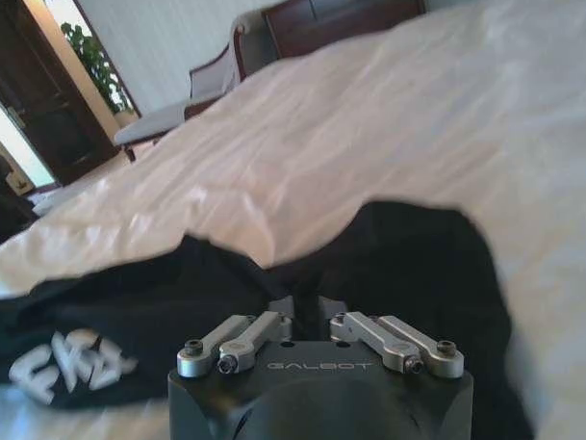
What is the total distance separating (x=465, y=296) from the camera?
0.255 metres

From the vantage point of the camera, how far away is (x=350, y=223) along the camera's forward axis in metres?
0.327

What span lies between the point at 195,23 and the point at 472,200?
12.617 ft

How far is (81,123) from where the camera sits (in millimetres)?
4553

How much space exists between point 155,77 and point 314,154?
402.0cm

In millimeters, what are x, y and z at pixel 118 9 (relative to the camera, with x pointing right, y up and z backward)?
(-1727, 2093, -3699)

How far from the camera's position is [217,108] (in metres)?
1.220

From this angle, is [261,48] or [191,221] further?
[261,48]

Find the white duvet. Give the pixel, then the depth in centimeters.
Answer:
(389,115), 57.7 centimeters

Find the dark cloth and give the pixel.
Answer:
(178, 297)

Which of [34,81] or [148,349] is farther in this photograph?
[34,81]

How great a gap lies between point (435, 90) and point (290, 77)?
2.173 feet

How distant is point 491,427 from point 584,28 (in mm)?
652

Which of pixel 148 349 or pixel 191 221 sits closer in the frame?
pixel 148 349

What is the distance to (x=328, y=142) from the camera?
57.5 cm

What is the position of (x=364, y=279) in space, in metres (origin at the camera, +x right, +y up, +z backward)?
(0.051, -0.043, -0.270)

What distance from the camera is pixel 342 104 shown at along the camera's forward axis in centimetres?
72.7

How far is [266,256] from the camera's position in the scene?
38.1 cm

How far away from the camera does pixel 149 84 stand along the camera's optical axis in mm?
4070
